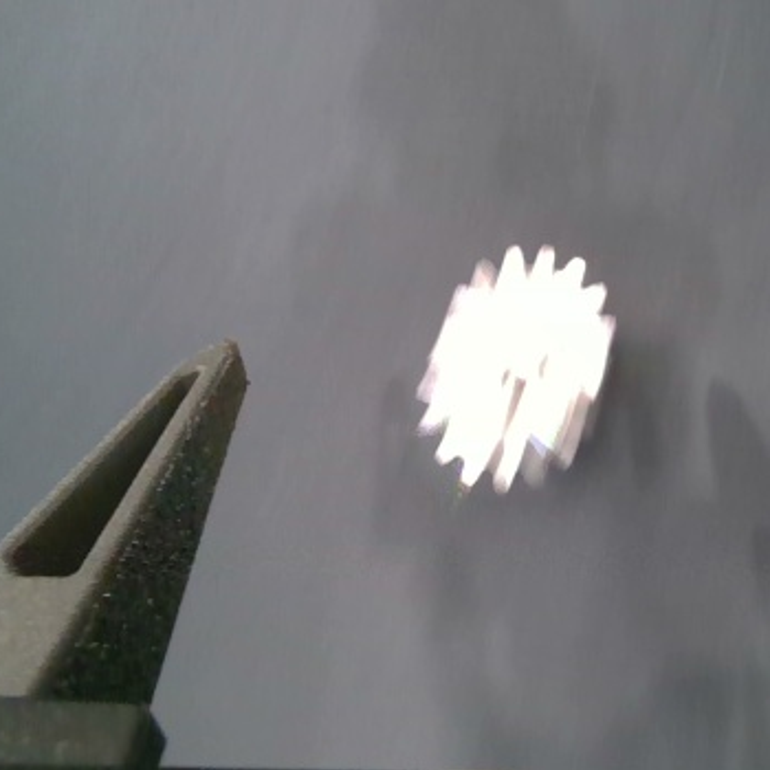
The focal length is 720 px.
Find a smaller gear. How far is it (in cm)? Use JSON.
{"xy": [509, 388], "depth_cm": 21.6}
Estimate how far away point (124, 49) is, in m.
0.243
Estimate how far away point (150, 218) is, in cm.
24.6
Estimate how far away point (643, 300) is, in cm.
22.8
